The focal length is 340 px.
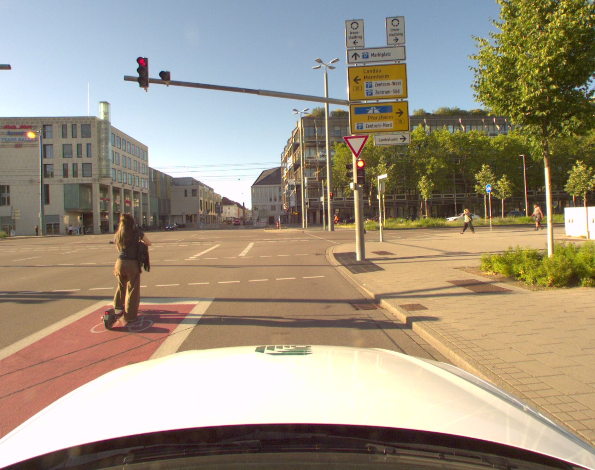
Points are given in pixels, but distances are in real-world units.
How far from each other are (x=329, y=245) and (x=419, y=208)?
61678 mm

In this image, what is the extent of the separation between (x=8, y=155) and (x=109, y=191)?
670 inches

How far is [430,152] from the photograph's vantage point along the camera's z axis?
2357 inches

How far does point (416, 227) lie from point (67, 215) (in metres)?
60.3

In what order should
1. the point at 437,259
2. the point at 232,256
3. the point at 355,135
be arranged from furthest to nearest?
the point at 232,256 → the point at 355,135 → the point at 437,259

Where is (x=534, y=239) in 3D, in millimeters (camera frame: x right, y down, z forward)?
(10542, 180, 15995)

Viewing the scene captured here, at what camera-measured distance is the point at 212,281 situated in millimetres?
8138

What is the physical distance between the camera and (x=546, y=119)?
7.46m

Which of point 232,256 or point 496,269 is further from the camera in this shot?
point 232,256

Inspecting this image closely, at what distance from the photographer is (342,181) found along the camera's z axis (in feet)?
193

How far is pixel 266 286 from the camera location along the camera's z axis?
7.57 m

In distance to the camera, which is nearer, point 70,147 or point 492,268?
point 492,268

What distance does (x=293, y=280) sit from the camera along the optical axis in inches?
325

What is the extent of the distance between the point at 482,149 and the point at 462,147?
6273mm

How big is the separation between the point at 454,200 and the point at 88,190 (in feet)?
234

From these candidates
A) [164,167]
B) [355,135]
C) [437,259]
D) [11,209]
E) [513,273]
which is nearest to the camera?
[513,273]

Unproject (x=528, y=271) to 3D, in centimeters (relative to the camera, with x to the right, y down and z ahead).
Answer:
(445, 68, 696)

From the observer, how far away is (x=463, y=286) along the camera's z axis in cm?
683

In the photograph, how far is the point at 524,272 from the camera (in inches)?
276

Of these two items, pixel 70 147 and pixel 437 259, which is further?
pixel 70 147

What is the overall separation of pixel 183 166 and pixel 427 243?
81.2 ft

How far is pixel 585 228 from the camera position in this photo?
635 inches

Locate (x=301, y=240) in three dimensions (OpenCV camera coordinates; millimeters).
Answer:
(170, 319, 20901)
